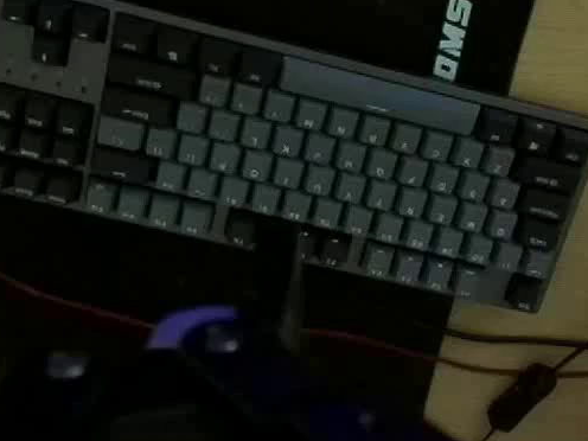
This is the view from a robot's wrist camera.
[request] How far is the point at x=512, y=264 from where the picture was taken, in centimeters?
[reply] That's 52.0 centimeters.
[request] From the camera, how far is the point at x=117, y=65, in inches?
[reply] 19.6 inches, roughly.
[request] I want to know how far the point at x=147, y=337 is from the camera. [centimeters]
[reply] Its depth is about 60.7 centimeters.
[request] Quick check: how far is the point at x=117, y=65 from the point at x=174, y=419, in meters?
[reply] About 0.407 meters apart.
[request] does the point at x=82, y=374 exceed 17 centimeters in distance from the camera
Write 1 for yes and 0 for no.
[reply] 0
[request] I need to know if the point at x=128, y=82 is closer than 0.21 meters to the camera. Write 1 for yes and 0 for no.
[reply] 0
